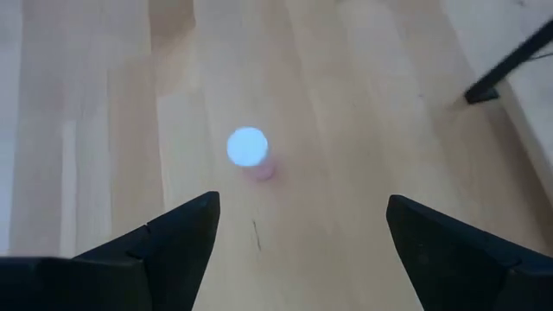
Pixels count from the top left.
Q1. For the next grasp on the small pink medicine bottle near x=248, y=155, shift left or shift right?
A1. For the small pink medicine bottle near x=248, y=155, it's left.

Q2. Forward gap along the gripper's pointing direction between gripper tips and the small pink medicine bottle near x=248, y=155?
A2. The small pink medicine bottle near x=248, y=155: 6.9 cm.

